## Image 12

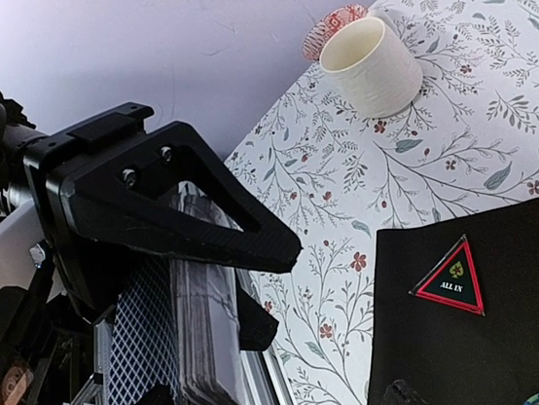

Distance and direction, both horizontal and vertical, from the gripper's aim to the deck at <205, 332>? left: 0.020 meters, up: 0.027 meters
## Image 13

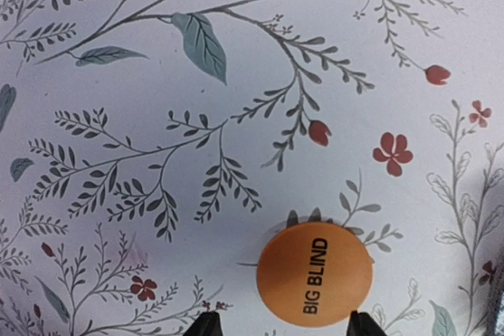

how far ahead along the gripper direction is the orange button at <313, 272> about 0.027 meters
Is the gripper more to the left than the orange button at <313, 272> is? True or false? true
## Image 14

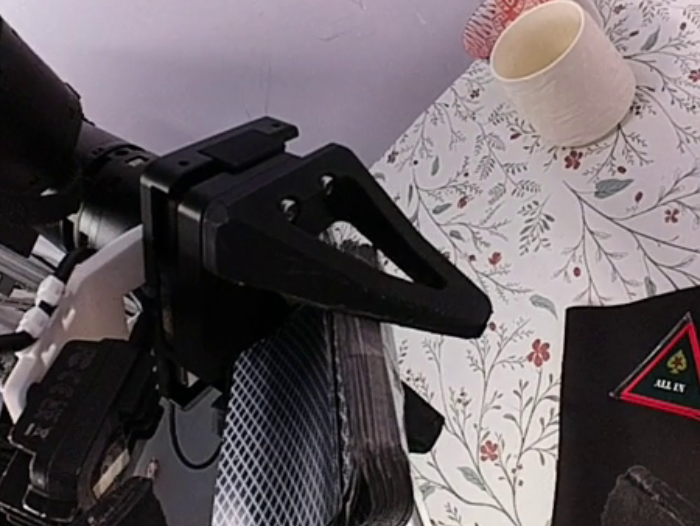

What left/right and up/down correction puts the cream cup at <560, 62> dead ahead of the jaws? right: 0.131 meters, up: 0.051 meters
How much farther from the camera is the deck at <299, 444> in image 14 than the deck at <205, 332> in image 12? 0.044 meters
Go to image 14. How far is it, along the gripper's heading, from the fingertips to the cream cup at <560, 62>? about 0.311 meters
